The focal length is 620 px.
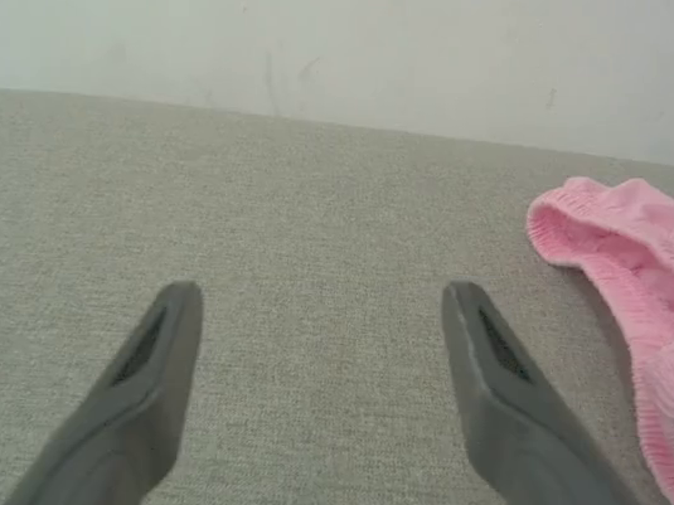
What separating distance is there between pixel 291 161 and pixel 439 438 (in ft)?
0.687

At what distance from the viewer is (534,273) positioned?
0.293 meters

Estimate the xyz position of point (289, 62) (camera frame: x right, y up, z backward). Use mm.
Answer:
(-45, 177, -571)

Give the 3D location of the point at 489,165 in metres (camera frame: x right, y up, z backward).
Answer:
(0.099, 0.056, -0.402)

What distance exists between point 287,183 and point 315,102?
0.883ft

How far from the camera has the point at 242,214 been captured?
1.026ft

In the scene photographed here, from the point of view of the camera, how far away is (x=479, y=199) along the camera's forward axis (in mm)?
353

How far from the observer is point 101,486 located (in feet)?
0.227

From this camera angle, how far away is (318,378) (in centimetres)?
22.8

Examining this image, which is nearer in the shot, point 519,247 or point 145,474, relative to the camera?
point 145,474

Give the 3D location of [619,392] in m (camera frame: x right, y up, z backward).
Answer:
(0.107, -0.053, -0.239)

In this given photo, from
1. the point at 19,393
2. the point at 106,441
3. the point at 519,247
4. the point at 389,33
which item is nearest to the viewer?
the point at 106,441

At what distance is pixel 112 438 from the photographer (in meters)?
0.074

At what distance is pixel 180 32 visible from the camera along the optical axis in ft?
1.837

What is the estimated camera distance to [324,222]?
1.027 feet

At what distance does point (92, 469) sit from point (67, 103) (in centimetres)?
42.1

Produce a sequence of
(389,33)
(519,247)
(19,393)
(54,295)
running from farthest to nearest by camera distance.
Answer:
1. (389,33)
2. (519,247)
3. (54,295)
4. (19,393)

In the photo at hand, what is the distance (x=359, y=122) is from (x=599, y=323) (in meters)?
0.381

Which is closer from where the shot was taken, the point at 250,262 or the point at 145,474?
the point at 145,474

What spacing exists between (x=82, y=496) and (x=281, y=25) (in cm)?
53.7

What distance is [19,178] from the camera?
33.0cm

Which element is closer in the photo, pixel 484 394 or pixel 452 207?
pixel 484 394

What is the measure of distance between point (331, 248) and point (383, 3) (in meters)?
0.327
